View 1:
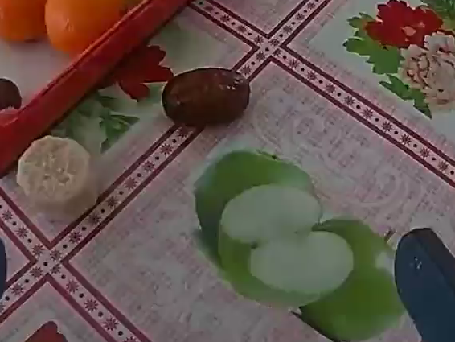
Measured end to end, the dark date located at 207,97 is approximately 3 cm.
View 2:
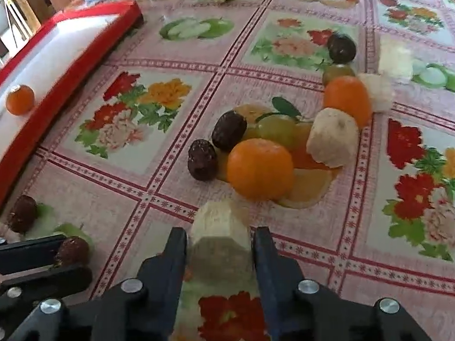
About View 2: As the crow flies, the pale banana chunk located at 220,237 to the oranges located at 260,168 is 4 cm.
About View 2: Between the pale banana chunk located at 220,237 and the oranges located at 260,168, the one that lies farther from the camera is the oranges.
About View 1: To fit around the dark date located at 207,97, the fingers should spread 2 cm.
